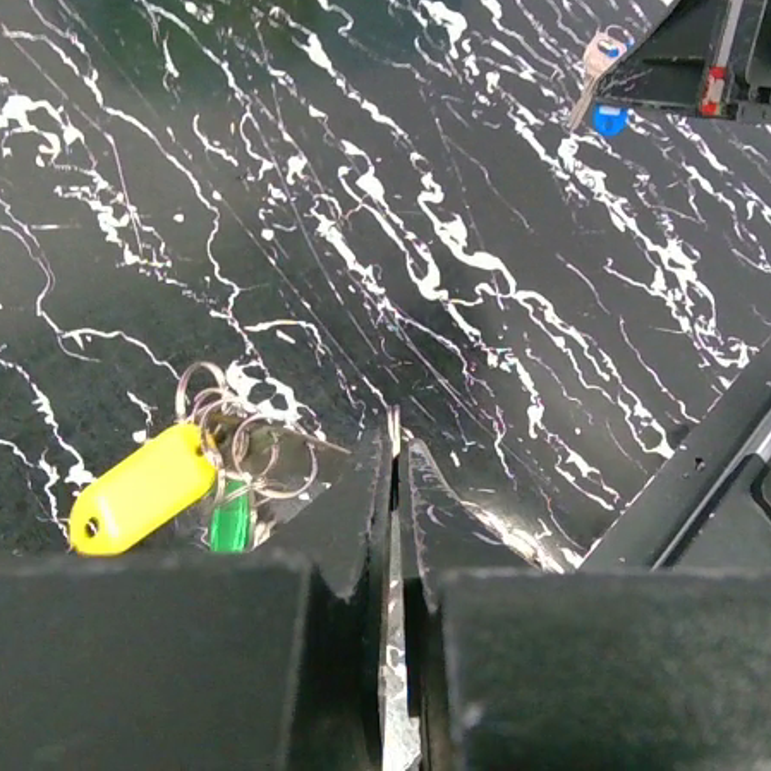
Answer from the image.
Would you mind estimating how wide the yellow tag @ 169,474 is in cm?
~3.3 centimetres.

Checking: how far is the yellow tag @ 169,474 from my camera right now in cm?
~30.0 centimetres.

